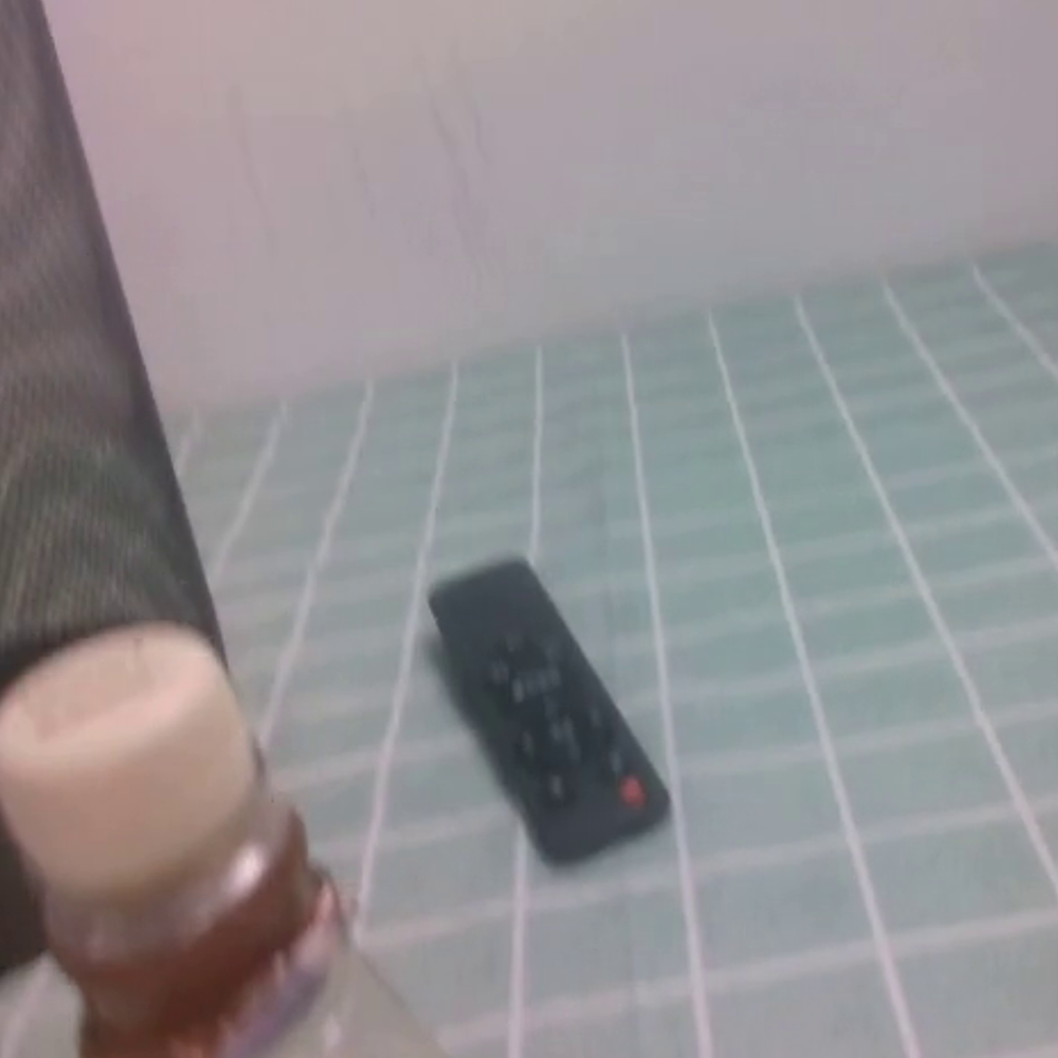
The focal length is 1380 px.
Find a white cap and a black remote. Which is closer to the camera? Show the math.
White cap: pixel (121, 751), depth ≈ 19.3 cm
Black remote: pixel (587, 790), depth ≈ 43.4 cm
Depths: 19.3 < 43.4
Closer to the camera: white cap
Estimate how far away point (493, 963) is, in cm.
39.3
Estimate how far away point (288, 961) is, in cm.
21.0
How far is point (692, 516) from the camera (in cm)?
59.5
